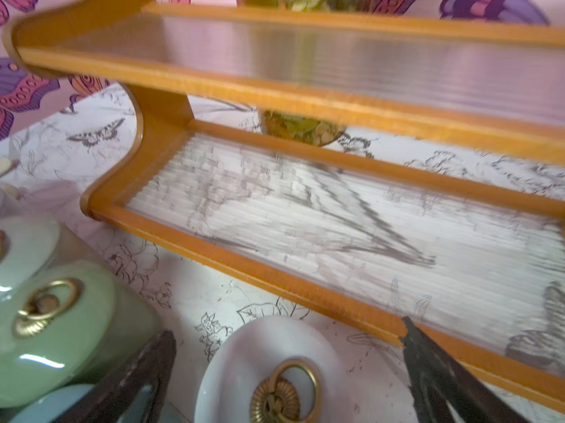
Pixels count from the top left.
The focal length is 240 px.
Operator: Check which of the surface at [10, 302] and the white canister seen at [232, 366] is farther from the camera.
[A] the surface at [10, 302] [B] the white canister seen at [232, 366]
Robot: A
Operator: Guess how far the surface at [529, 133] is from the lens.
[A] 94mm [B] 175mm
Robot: A
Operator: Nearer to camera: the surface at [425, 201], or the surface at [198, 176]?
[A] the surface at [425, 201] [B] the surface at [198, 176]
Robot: A
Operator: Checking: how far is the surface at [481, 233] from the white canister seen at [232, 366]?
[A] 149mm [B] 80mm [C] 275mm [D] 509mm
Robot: C
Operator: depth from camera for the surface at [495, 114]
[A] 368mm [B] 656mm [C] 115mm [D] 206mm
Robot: C
